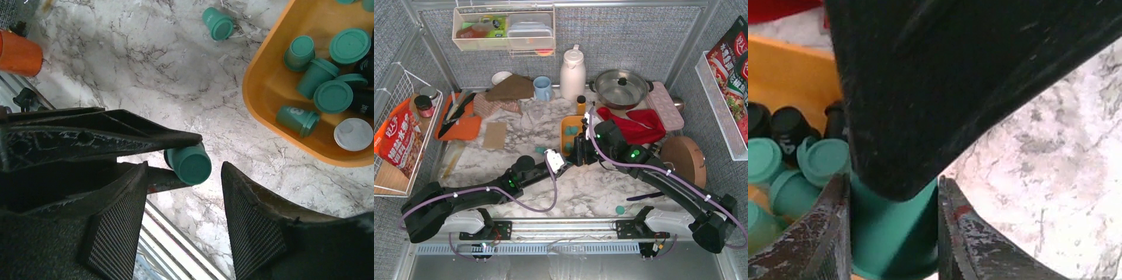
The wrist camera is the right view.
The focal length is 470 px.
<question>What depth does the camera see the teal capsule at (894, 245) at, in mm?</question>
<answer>133</answer>
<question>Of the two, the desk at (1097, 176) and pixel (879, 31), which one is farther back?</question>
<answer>desk at (1097, 176)</answer>
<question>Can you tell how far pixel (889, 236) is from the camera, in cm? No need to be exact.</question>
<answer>13</answer>
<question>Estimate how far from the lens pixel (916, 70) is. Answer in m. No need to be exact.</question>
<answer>0.09</answer>
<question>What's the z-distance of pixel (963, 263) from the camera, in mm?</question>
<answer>82</answer>
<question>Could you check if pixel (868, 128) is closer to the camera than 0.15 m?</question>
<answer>Yes.</answer>
